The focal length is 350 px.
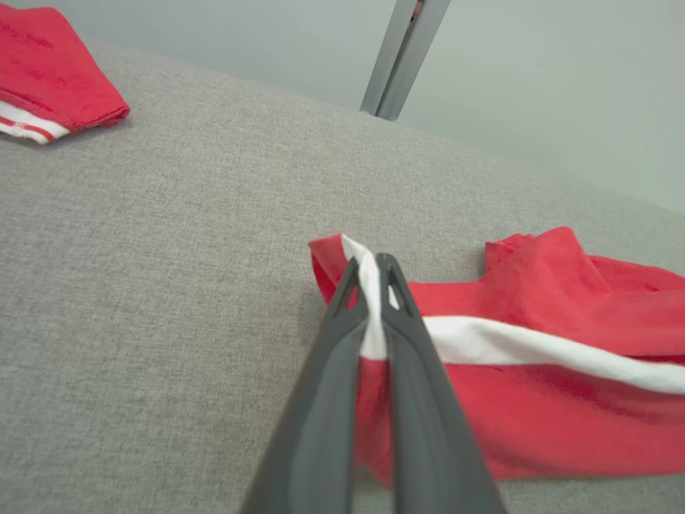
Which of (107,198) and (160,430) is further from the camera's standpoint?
(107,198)

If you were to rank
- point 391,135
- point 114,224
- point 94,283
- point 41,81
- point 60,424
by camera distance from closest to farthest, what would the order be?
point 60,424
point 94,283
point 114,224
point 41,81
point 391,135

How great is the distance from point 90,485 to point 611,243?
409 millimetres

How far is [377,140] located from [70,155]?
222 mm

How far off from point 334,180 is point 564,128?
2.191 ft

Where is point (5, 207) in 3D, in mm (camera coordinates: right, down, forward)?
(-160, -24, 166)

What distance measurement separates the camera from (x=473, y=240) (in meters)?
0.250

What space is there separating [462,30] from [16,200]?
2.028ft

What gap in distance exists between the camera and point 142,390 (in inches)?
5.38

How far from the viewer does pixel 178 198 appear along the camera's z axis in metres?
0.197

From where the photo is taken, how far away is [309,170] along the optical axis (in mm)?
247

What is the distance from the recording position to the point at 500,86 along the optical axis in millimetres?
611

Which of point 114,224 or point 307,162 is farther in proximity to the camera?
point 307,162

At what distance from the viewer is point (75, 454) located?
0.395 ft

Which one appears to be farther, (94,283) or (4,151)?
(4,151)

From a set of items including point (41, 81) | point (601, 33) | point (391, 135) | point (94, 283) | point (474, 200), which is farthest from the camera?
point (601, 33)

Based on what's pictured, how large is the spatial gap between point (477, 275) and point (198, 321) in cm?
16.9

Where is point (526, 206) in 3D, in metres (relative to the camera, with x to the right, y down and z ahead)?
(0.171, -0.047, 0.310)

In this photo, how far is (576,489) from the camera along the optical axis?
159 millimetres

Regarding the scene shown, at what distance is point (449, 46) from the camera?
0.558 metres

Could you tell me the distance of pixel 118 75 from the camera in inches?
10.27

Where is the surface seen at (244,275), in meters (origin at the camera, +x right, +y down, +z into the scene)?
(-0.049, 0.009, 0.178)

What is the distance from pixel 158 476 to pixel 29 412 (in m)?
0.051
